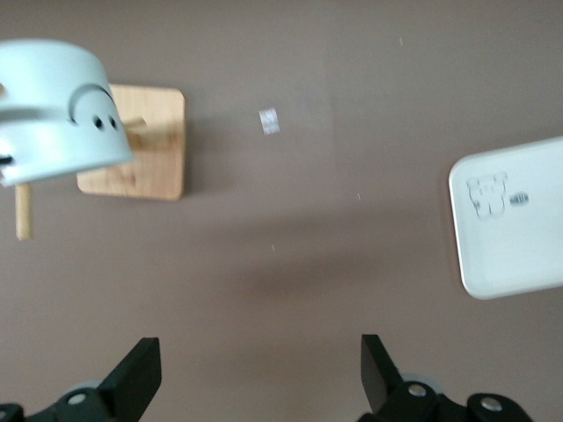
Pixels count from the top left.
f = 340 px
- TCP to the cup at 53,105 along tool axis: 7.7 cm
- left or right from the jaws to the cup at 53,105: left
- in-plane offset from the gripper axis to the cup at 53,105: 14.7 cm left, 13.0 cm up
